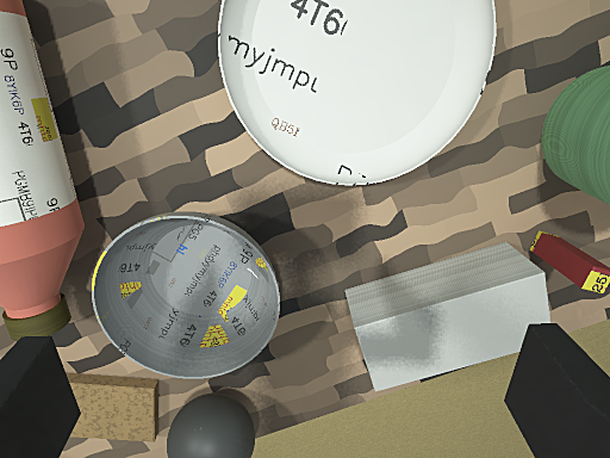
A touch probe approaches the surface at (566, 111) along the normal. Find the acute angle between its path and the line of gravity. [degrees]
86
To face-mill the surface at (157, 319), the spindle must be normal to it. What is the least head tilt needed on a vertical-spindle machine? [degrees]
55
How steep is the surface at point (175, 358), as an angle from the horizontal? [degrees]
74
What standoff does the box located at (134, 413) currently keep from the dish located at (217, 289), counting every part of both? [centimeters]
4.6
